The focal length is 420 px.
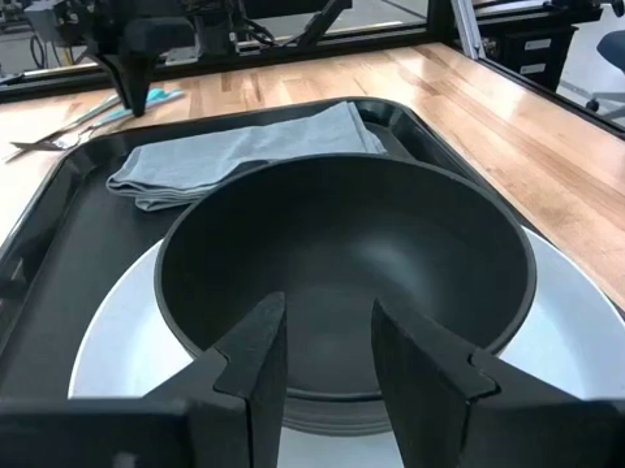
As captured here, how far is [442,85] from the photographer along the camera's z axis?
0.533 m

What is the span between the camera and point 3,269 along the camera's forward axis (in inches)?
11.31

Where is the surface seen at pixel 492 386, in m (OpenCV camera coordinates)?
(0.026, 0.022, 0.062)

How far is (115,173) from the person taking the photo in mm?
382

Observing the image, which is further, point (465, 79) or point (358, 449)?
point (465, 79)

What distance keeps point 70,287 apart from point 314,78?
0.429m

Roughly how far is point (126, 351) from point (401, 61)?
0.563m

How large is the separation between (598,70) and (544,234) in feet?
7.823

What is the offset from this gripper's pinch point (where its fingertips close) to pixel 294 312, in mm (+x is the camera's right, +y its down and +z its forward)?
(-14, 21, 109)

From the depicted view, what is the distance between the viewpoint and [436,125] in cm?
44.4

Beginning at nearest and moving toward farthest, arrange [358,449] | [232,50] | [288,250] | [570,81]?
[358,449]
[288,250]
[232,50]
[570,81]

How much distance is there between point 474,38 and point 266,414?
0.673 meters

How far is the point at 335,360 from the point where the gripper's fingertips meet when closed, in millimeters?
98

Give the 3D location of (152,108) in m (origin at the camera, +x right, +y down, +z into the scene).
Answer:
(-0.213, -0.167, 0.551)

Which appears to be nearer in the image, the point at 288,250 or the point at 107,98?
the point at 288,250

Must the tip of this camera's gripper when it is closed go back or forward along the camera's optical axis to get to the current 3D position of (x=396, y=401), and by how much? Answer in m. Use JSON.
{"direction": "back", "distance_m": 0.022}

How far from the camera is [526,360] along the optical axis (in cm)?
20.3

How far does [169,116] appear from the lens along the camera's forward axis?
522 mm

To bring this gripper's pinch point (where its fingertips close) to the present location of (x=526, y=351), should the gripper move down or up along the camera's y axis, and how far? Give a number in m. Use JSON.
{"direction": "down", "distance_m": 0.037}

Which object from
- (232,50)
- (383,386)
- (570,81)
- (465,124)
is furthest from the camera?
(570,81)

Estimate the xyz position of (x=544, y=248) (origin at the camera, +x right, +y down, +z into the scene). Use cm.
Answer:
(12.8, 0.8, 23.8)

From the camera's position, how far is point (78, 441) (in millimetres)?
34

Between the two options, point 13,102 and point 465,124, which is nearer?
point 465,124

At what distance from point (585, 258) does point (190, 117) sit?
434 millimetres

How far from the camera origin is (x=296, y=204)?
232 mm

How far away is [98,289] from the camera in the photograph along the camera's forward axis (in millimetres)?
288

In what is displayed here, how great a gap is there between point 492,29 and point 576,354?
2.053 feet
